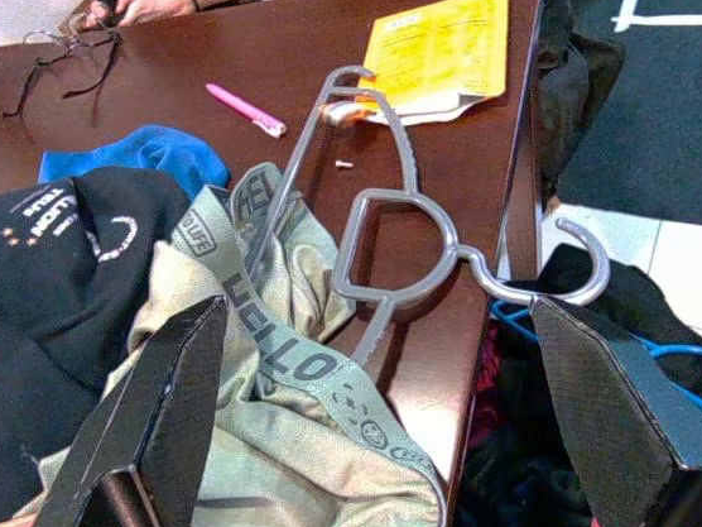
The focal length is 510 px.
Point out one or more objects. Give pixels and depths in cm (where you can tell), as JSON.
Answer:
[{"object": "grey hanger", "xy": [399, 216]}, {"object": "brown table", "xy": [123, 86], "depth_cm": 59.3}, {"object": "pale green garment", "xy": [274, 388], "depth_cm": 24.6}]

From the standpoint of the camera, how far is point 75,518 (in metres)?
0.060

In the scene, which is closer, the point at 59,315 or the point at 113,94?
the point at 59,315

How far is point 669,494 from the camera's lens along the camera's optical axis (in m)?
0.071

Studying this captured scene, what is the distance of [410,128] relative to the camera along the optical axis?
0.386 m

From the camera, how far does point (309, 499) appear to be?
224mm

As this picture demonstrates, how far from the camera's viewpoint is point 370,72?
1.370ft

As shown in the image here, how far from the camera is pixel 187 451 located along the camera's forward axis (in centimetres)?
8.1

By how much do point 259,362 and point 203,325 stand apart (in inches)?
6.36

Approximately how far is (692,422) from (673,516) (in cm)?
1.3

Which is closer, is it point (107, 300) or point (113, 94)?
point (107, 300)

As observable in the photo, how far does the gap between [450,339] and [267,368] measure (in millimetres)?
101

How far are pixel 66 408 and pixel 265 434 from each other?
9.6cm

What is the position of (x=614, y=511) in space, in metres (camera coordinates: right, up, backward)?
(0.040, -0.038, -0.081)

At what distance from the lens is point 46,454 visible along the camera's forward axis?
0.754ft

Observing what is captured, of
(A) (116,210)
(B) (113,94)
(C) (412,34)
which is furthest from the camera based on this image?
(B) (113,94)

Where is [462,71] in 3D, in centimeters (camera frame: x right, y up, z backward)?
(8.5, 14.7, -38.9)

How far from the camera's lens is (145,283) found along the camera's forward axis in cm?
27.7
